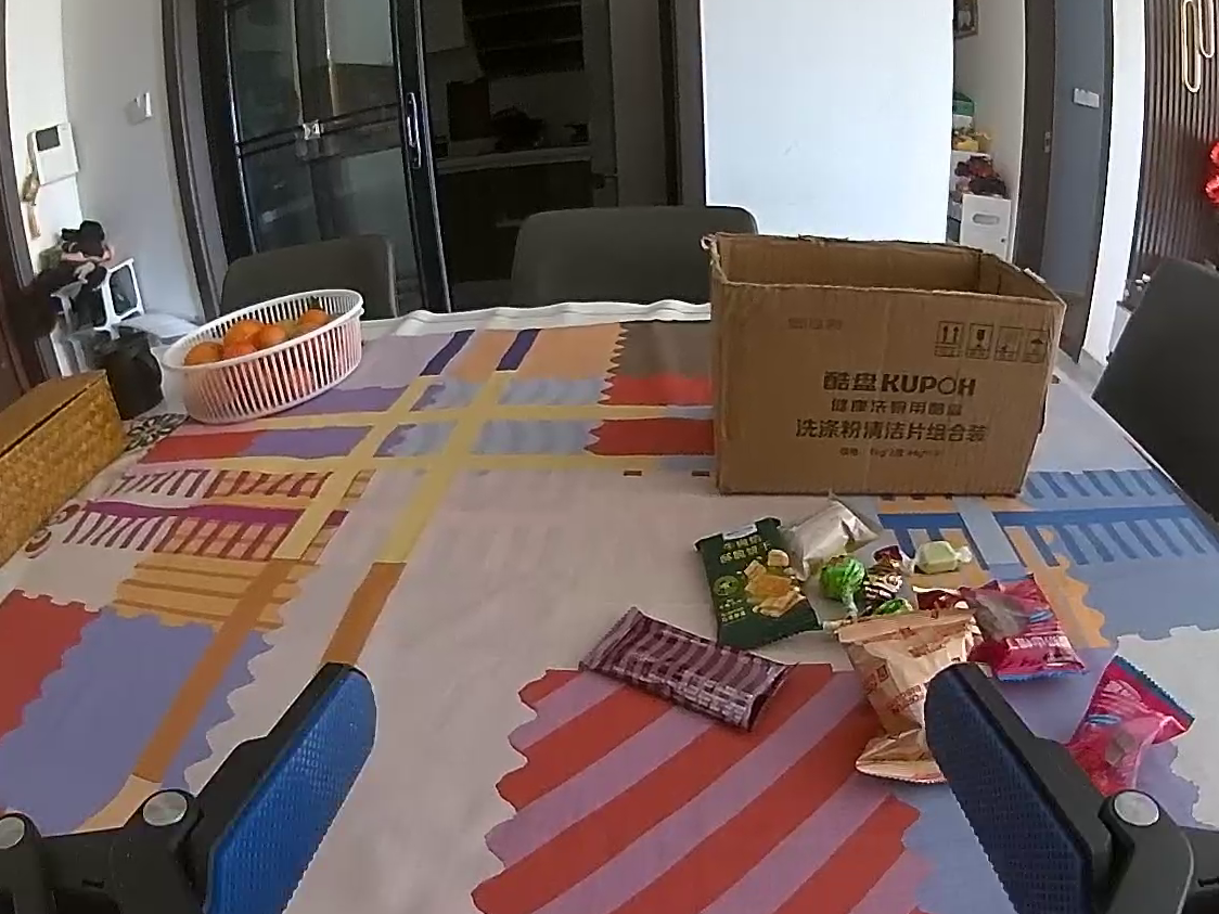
How wide does the hand have to open to take the green cracker packet at pixel (756, 591)? (Unit: cm) Tell me briefly. -> 4.7 centimetres or so.
